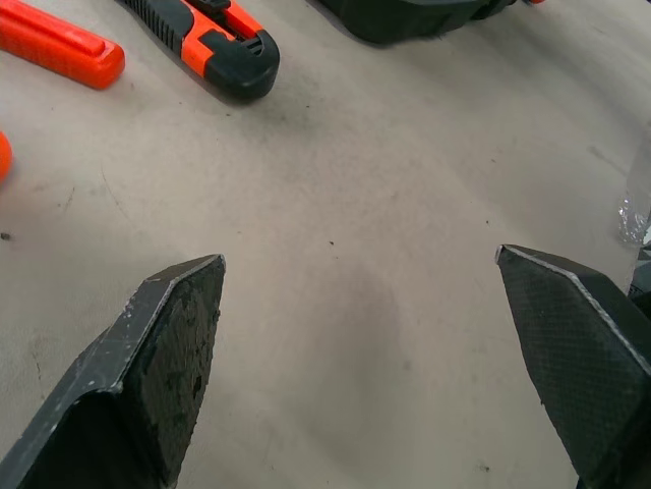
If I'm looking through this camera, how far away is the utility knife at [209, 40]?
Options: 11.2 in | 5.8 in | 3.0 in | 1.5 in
5.8 in
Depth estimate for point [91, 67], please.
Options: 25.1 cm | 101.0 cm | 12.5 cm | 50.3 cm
12.5 cm
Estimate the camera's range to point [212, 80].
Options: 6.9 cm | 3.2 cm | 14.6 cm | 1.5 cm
14.6 cm
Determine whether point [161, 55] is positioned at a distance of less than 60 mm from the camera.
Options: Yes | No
No
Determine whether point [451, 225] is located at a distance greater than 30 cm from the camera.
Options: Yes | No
No
